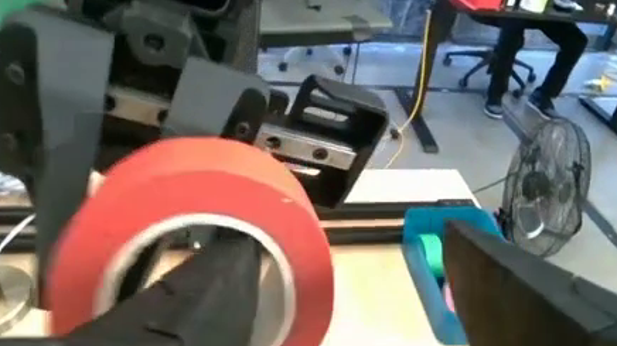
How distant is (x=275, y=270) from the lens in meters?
0.108

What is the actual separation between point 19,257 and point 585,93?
3.839 m

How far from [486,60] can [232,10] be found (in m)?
3.635

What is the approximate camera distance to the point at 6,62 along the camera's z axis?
5.32 inches

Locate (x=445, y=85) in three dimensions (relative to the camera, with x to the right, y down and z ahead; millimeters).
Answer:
(1003, -646, 3350)

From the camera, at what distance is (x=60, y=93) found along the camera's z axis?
128 mm

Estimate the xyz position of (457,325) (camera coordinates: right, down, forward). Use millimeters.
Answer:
(176, 180, 543)

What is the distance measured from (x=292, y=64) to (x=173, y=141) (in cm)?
331.0

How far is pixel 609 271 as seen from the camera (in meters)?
1.909

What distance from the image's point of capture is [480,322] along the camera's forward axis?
0.089 meters

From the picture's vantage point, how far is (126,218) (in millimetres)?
91

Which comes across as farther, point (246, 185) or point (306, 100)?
point (306, 100)

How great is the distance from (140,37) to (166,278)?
10.6cm

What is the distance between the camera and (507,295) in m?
0.078

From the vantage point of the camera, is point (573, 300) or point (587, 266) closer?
point (573, 300)

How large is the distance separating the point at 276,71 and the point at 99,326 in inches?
128.02

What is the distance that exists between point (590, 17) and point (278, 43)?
193.8cm

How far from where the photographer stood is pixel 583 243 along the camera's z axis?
2047 mm

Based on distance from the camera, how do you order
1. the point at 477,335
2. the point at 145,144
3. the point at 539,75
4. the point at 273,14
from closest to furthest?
the point at 477,335, the point at 145,144, the point at 273,14, the point at 539,75

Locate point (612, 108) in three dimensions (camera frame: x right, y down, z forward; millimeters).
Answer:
(2196, -472, 3265)

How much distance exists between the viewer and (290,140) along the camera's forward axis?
7.05 inches

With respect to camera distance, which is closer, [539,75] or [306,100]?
[306,100]

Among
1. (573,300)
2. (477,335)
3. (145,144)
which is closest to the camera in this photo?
(573,300)
